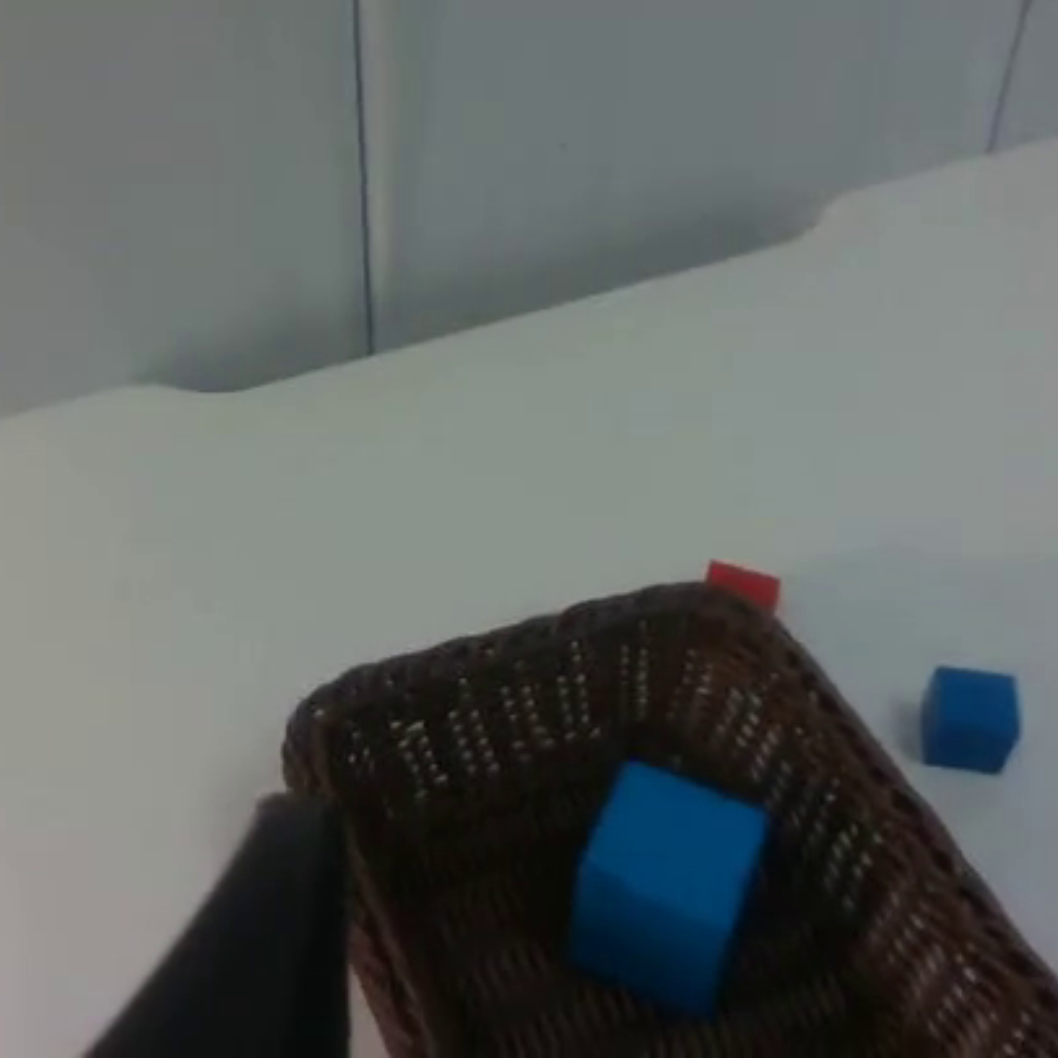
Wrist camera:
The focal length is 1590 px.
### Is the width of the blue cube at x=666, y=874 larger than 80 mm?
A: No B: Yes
A

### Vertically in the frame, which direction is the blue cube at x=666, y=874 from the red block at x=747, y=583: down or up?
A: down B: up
A

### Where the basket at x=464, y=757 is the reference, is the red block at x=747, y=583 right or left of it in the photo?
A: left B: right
B

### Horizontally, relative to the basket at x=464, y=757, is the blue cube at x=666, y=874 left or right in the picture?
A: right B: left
A

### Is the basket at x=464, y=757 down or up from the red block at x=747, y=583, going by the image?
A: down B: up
A

